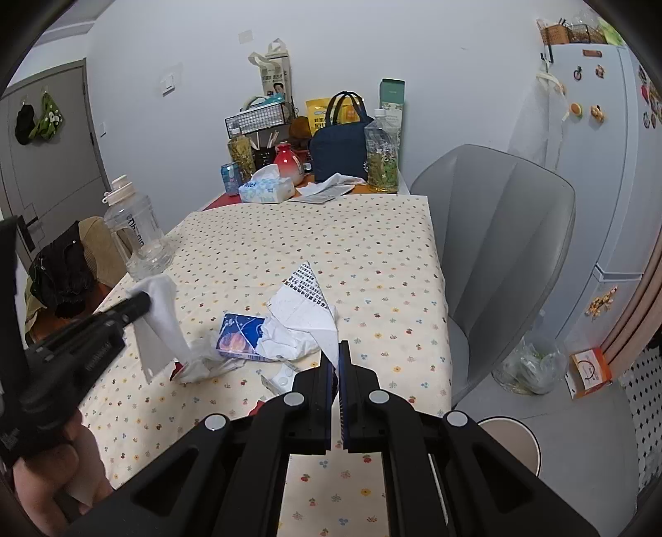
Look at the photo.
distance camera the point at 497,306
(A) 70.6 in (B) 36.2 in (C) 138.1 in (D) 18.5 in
D

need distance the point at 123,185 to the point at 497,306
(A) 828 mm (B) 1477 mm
A

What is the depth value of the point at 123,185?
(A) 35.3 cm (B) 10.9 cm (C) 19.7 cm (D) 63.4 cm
A

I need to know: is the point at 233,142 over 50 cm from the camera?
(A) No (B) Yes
B

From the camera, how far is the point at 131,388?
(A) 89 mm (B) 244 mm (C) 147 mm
B

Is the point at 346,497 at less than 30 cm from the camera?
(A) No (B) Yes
B

